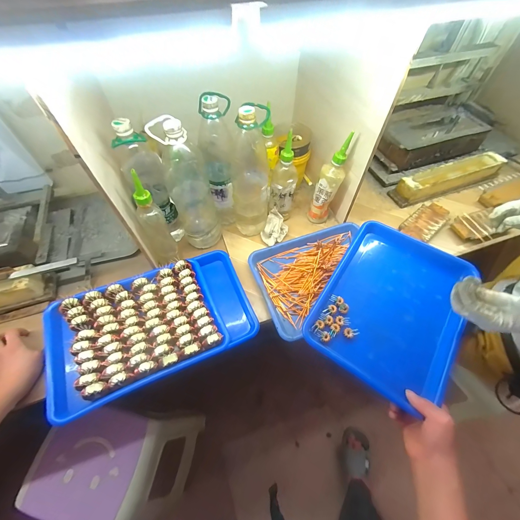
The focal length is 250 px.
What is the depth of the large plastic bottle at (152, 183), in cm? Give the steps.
Edges: (113, 120), (179, 241)
Actual span ≈ 31.5 cm
Span in pixels = sqrt((179 - 113)^2 + (241 - 120)^2) = 138 px
Distance from the camera = focal length * actual span / span in pixels = 250 * 31.5 / 138 = 57.1 cm
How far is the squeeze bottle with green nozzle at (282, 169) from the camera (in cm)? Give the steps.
Edges: (291, 129), (274, 208)
Actual span ≈ 21.6 cm
Span in pixels = sqrt((291 - 274)^2 + (208 - 129)^2) = 81 px
Distance from the camera = focal length * actual span / span in pixels = 250 * 21.6 / 81 = 66.7 cm
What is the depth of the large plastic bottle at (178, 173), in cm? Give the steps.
Edges: (162, 115), (212, 246)
Actual span ≈ 32.9 cm
Span in pixels = sqrt((212 - 162)^2 + (246 - 115)^2) = 140 px
Distance from the camera = focal length * actual span / span in pixels = 250 * 32.9 / 140 = 58.8 cm
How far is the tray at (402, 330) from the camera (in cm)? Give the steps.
Edges: (305, 319), (443, 401)
Actual span ≈ 32.5 cm
Span in pixels = sqrt((443 - 305)^2 + (401 - 319)^2) = 161 px
Distance from the camera = focal length * actual span / span in pixels = 250 * 32.5 / 161 = 50.5 cm
